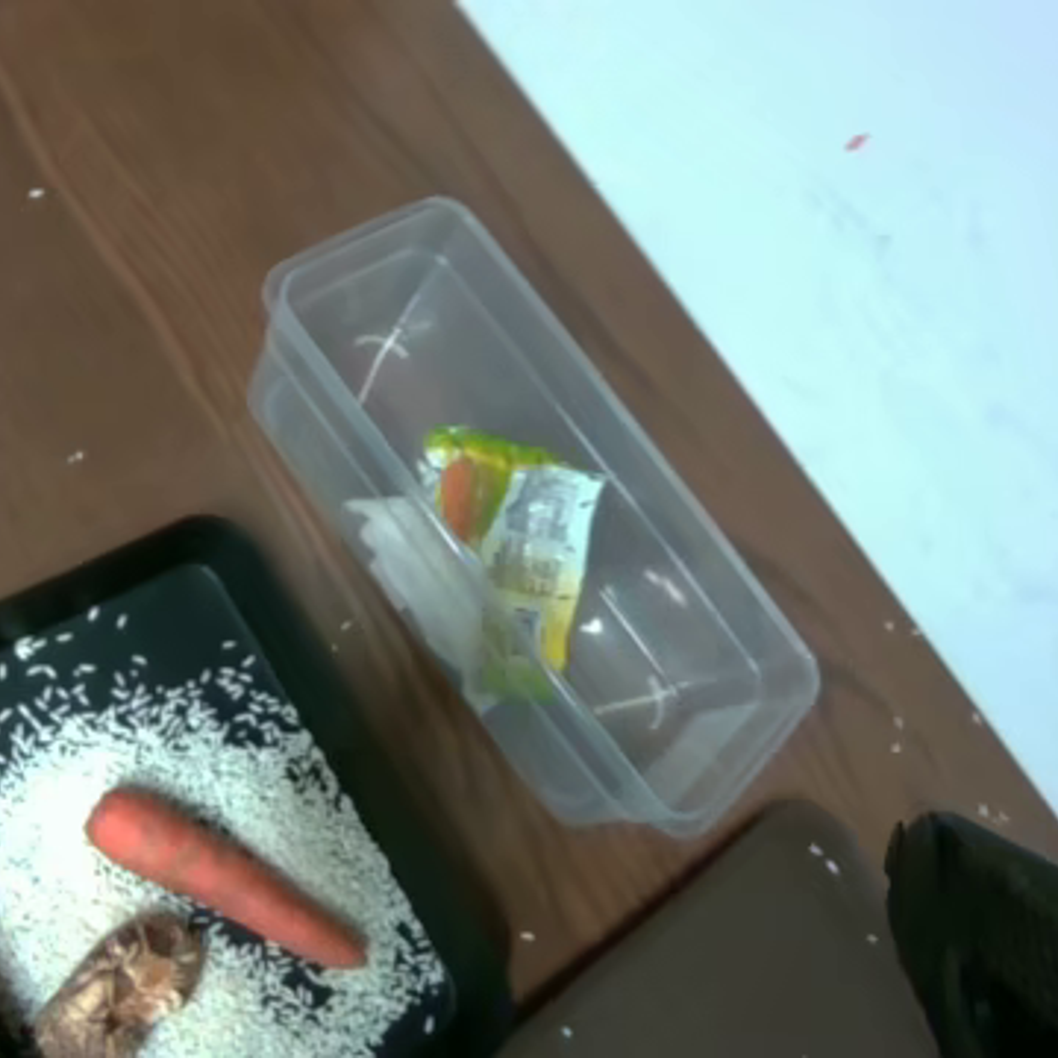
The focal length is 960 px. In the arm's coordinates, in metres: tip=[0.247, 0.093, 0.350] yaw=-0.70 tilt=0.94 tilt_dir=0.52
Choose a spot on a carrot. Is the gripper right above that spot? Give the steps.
Carrot: pixel (157, 841)
Where the gripper would land: (71, 920)
Error right in the picture ≈ 0.027 m
Error up in the picture ≈ 0.030 m
Picture right, in the arm's axes = (cos(yaw), sin(yaw)) = (cos(-0.70), sin(-0.70)) = (0.765, -0.644)
Picture up, in the arm's axes = (-sin(yaw), cos(yaw)) = (0.644, 0.765)
Move = error right · picture right + error up · picture up = 0.027 · (0.765, -0.644) + 0.030 · (0.644, 0.765) = (0.040, 0.006) m
Target = tip + move = (0.247, 0.093) + (0.040, 0.006) = (0.287, 0.099) m
Length of the move = √(0.040² + 0.006²) = 0.040 m
Lined up (within 0.02 m)? 0.040 ≥ 0.02, so no
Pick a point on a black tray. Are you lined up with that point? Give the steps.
Black tray: pixel (195, 574)
Where the gripper would land: (71, 920)
Error right in the picture ≈ 0.035 m
Error up in the picture ≈ 0.159 m
Picture right, in the arm's axes = (cos(yaw), sin(yaw)) = (cos(-0.70), sin(-0.70)) = (0.765, -0.644)
Picture up, in the arm's axes = (-sin(yaw), cos(yaw)) = (0.644, 0.765)
Move = error right · picture right + error up · picture up = 0.035 · (0.765, -0.644) + 0.159 · (0.644, 0.765) = (0.129, 0.099) m
Target = tip + move = (0.247, 0.093) + (0.129, 0.099) = (0.376, 0.192) m
Length of the move = √(0.129² + 0.099²) = 0.163 m
Lined up (within 0.02 m)? 0.163 ≥ 0.02, so no
